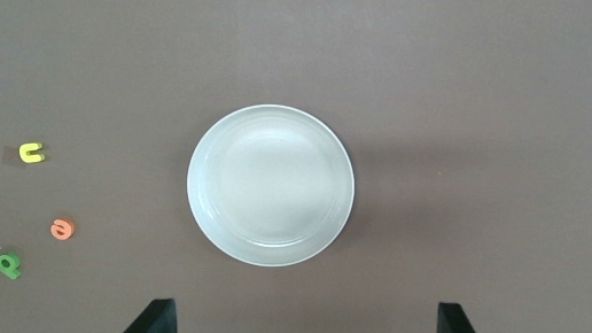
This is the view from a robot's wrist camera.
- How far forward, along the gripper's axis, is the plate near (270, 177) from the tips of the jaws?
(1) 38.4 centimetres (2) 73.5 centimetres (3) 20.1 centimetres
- 1
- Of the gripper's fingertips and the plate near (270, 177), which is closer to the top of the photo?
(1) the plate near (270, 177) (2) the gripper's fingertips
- 1
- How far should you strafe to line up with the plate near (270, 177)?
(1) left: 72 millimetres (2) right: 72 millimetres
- 1
